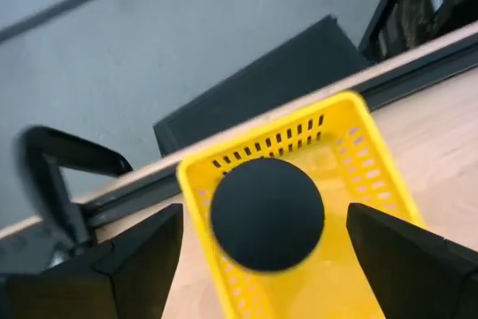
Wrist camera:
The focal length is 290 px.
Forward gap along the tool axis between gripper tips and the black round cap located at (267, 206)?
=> 0.009 m
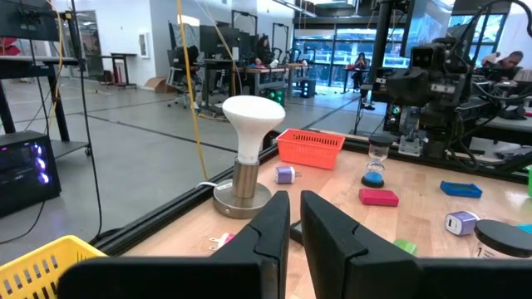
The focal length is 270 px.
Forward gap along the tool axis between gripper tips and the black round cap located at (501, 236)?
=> 0.104 m
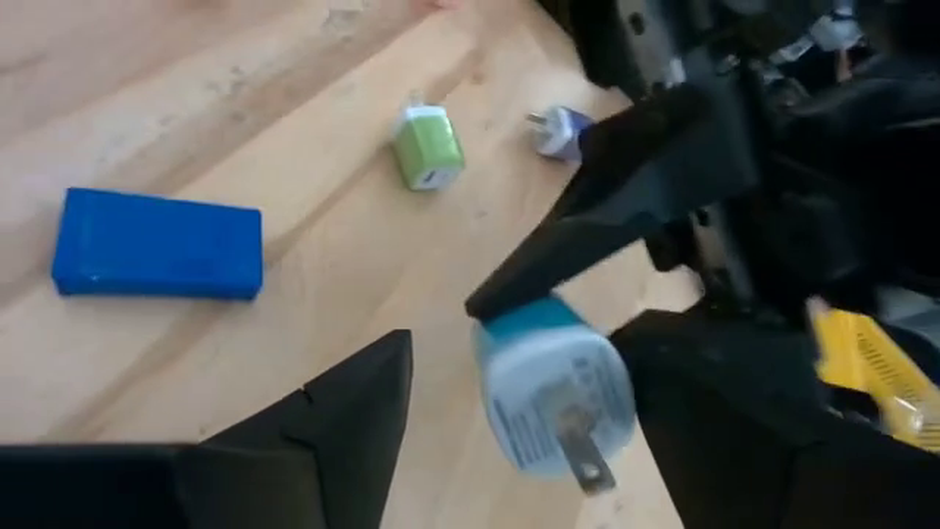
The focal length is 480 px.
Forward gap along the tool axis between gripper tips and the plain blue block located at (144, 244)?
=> 0.059 m
